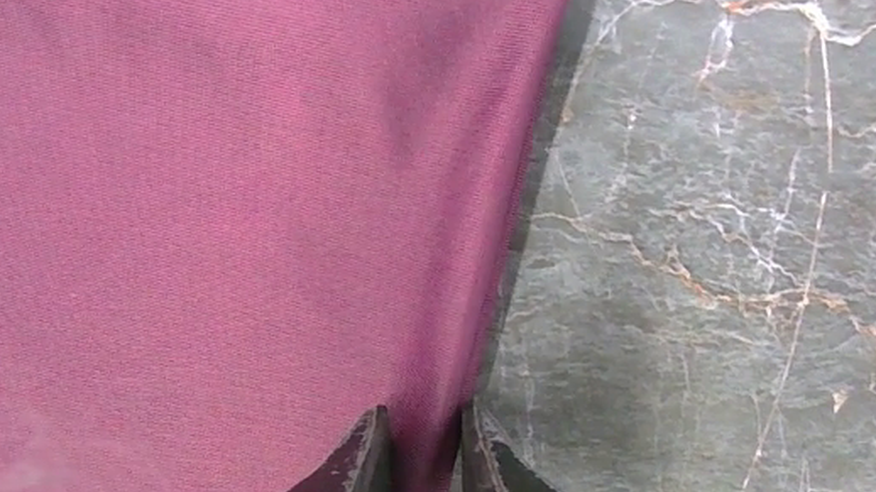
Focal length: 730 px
from the fingertips, is the cloth at pixel (122, 163) under 10 centimeters away
Format: JSON
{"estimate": true}
